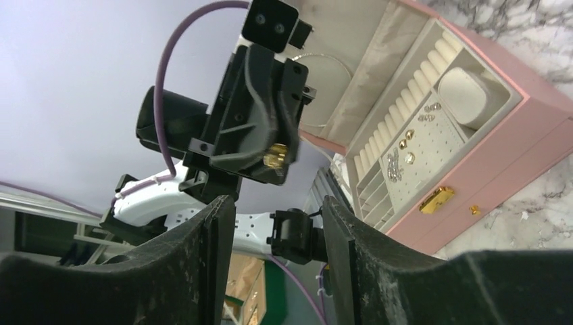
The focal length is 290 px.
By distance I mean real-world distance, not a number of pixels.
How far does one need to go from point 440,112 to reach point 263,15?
19.4 cm

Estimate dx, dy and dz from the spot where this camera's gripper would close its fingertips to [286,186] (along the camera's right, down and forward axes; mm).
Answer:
(0, 45, 690)

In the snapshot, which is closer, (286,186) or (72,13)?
(72,13)

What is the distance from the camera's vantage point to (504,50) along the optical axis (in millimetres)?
316

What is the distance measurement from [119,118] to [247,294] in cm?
68.1

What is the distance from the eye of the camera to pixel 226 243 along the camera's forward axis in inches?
5.01

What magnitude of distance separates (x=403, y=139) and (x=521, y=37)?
0.527 feet

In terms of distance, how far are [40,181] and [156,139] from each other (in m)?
0.699

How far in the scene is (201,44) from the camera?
668 millimetres

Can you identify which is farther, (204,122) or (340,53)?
(340,53)

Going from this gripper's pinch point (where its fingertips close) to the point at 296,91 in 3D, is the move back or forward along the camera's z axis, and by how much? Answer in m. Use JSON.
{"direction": "forward", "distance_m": 0.076}

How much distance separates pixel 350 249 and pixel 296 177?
749mm

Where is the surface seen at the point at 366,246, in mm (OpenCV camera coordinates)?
(22, 23, 80)

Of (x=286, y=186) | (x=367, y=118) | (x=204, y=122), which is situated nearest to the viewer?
(x=204, y=122)

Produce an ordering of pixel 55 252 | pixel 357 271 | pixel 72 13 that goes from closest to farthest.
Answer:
1. pixel 357 271
2. pixel 72 13
3. pixel 55 252

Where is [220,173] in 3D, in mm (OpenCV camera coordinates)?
(-78, 11, 340)

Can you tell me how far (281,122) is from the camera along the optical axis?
0.175 m

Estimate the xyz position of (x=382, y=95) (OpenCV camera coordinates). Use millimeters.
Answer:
(131, -94, 403)

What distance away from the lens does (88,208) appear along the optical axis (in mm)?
797

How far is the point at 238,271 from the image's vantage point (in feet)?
3.289

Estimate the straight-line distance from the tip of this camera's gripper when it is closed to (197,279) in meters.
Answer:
0.066

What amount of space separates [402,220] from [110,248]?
9.499 feet

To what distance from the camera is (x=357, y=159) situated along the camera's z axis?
1.497 feet

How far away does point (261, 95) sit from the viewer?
195mm

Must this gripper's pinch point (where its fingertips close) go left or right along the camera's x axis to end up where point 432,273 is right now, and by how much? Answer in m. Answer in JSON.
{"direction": "right", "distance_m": 0.026}

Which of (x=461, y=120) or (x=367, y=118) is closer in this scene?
(x=461, y=120)

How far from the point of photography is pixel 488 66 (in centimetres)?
23.5
